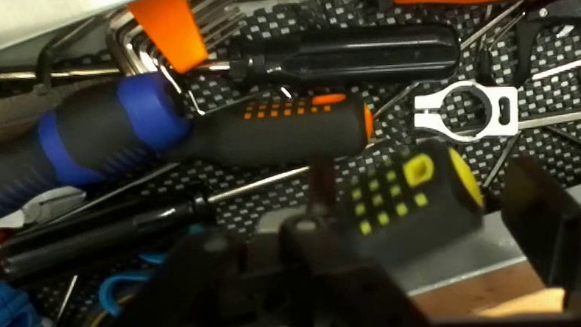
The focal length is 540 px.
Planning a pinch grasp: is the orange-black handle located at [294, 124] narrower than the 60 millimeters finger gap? Yes
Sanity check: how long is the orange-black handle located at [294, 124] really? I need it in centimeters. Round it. 10 centimeters
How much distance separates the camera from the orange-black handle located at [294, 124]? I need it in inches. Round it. 11 inches
